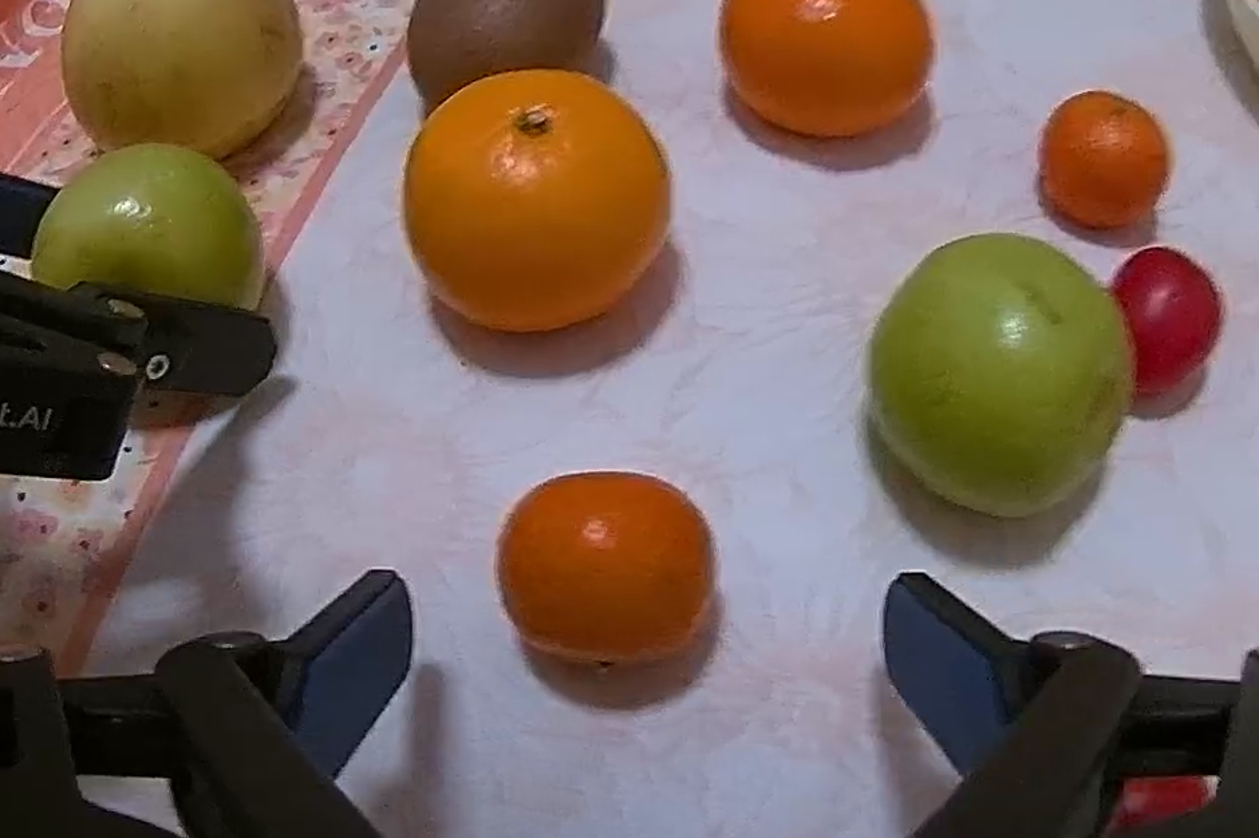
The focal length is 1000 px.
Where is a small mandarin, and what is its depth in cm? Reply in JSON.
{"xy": [606, 578], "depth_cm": 15.6}
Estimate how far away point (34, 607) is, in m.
0.182
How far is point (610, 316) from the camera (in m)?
0.228
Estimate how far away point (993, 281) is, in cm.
17.3
